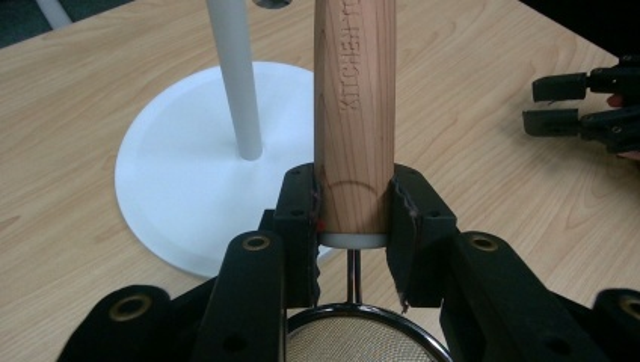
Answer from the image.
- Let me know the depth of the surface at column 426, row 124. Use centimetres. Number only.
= 30.8
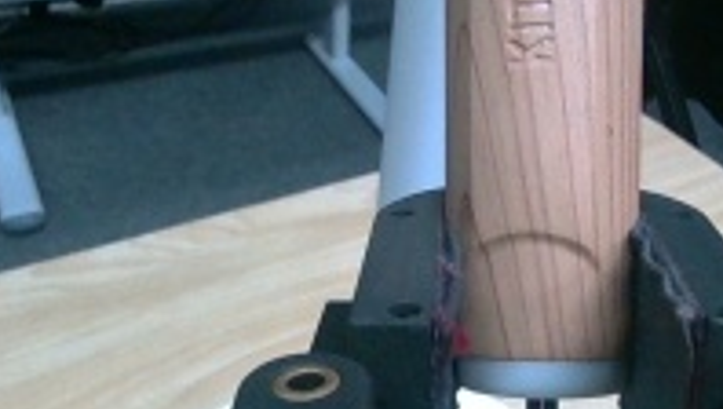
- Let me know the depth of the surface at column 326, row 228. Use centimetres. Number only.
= 51.7
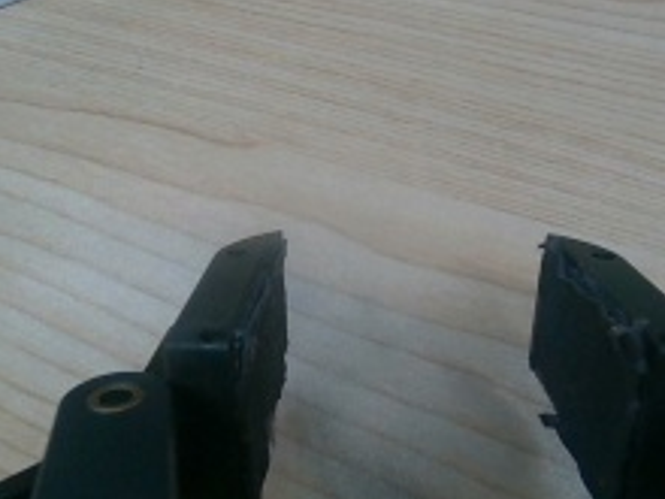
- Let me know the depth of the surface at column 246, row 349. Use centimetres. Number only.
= 7.3
